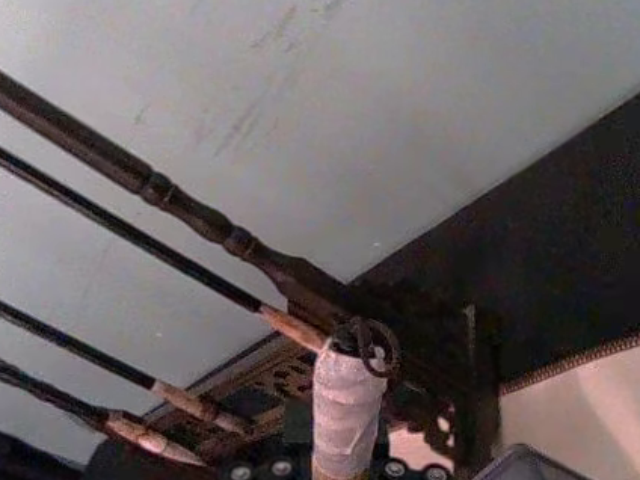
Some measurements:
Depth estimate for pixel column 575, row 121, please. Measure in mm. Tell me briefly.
Pixel column 575, row 121 is at a depth of 368 mm.
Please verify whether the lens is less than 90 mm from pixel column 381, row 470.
No
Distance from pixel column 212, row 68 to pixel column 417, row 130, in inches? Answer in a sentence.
The actual distance between pixel column 417, row 130 and pixel column 212, row 68 is close to 5.5 in.
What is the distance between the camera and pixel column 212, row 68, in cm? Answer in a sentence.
The distance from the camera to pixel column 212, row 68 is 38.1 cm.
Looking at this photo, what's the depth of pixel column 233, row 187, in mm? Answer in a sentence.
In this image, the depth of pixel column 233, row 187 is roughly 460 mm.
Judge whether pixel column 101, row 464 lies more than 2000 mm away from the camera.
No
